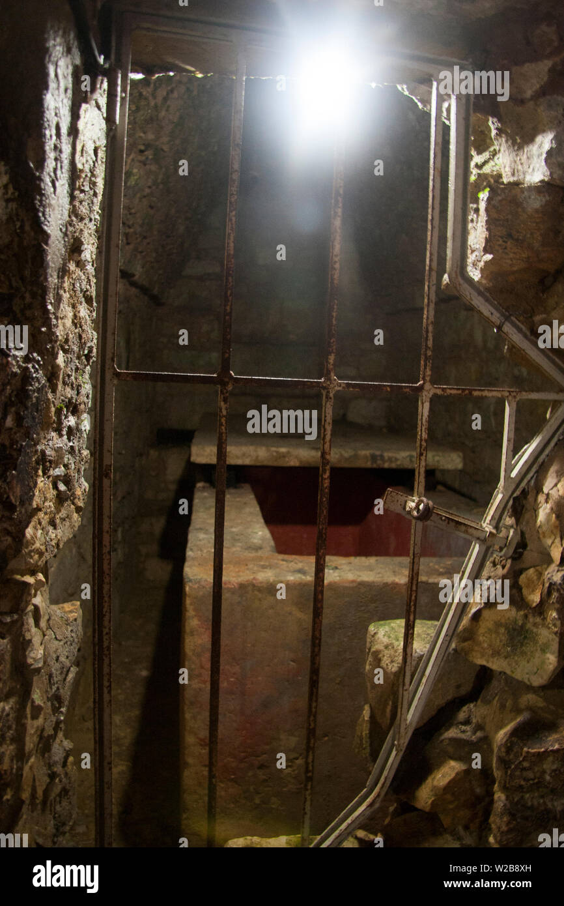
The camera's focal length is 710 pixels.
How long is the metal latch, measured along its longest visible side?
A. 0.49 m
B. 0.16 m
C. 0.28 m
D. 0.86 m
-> C.
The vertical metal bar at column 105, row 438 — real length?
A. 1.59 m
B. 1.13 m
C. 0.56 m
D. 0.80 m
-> A.
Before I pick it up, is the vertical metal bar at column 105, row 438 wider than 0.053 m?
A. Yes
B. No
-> B.
